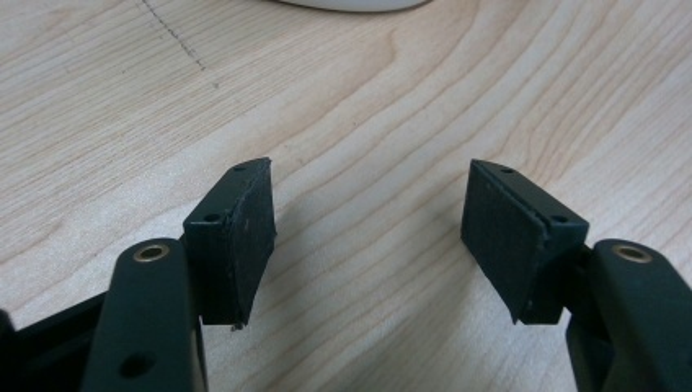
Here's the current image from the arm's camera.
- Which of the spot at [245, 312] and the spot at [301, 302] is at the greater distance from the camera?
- My answer is the spot at [301, 302].
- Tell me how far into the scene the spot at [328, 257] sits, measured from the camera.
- It's roughly 4.1 inches from the lens.
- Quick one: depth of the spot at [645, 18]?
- About 6.0 inches.
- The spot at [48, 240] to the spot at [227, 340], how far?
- Around 2.5 inches, point to point.
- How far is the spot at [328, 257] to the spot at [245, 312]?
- 1.4 inches or so.
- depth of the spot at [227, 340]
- I'd say 3.7 inches.
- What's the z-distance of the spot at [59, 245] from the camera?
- Somewhere near 4.1 inches.
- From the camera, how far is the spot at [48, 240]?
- The spot at [48, 240] sits about 4.1 inches away.
